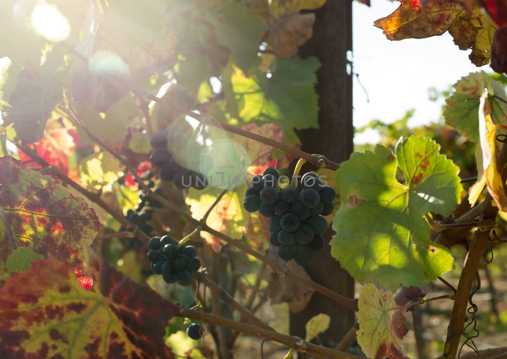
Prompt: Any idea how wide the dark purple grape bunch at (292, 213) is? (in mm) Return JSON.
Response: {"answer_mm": 92}

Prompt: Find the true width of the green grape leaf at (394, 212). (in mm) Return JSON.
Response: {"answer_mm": 136}

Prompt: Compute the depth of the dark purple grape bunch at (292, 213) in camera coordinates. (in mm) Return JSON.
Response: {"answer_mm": 593}

